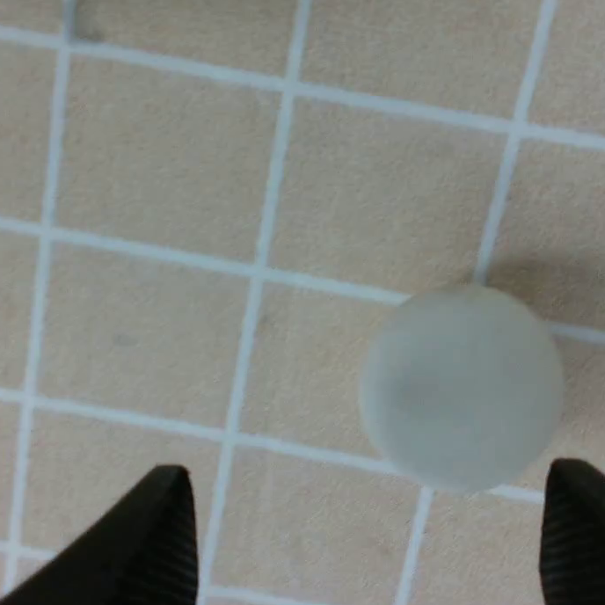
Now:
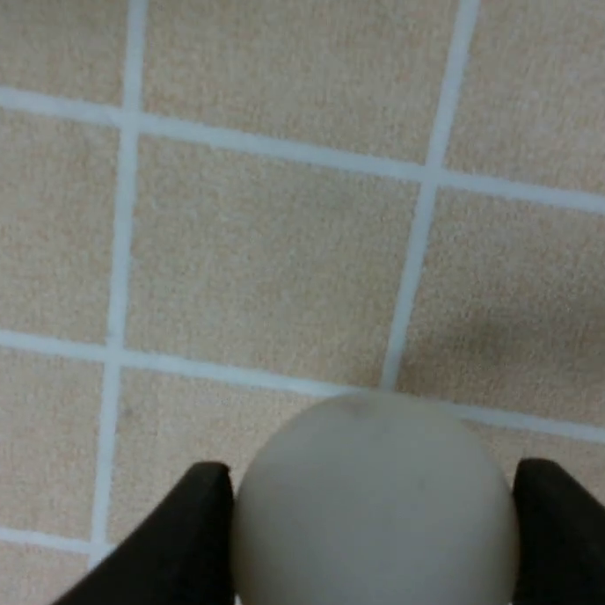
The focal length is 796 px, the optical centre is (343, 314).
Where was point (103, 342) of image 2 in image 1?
[251, 261]
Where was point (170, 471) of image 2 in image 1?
[294, 371]
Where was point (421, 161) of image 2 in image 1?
[509, 116]
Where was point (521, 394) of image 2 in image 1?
[585, 311]
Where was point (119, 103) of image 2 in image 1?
[283, 74]
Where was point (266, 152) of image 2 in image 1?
[389, 109]
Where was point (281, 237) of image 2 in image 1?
[397, 177]
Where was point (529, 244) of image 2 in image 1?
[593, 184]
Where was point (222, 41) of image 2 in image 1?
[360, 24]
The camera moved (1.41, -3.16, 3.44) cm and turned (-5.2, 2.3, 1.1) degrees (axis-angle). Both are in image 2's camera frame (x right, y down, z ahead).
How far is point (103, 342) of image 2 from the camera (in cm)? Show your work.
Same point in image 1: (251, 261)
Lens distortion: small
Without the rotation = (251, 261) rotated by (5.2, -2.3, -1.1) degrees = (216, 189)
Parallax in y = 189 - 342 = -153 px
Pixels from centre = 189 - 314 = -125 px
Depth = (focal length * move down - pixels from centre * move ahead) / parallax = (796 * (-3.16) - (-125) * 3.44) / (-153) = (-2515.36 - (-430)) / (-153) = -2085.36 / (-153) = 13.6 cm
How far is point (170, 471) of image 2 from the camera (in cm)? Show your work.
Same point in image 1: (294, 371)
Lens distortion: small
Without the rotation = (294, 371) rotated by (5.2, -2.3, -1.1) degrees = (262, 300)
Parallax in y = 300 - 471 = -171 px
Pixels from centre = 300 - 314 = -14 px
Depth = (focal length * move down - pixels from centre * move ahead) / parallax = (796 * (-3.16) - (-14) * 3.44) / (-171) = (-2515.36 - (-48.16)) / (-171) = -2467.2 / (-171) = 14.4 cm
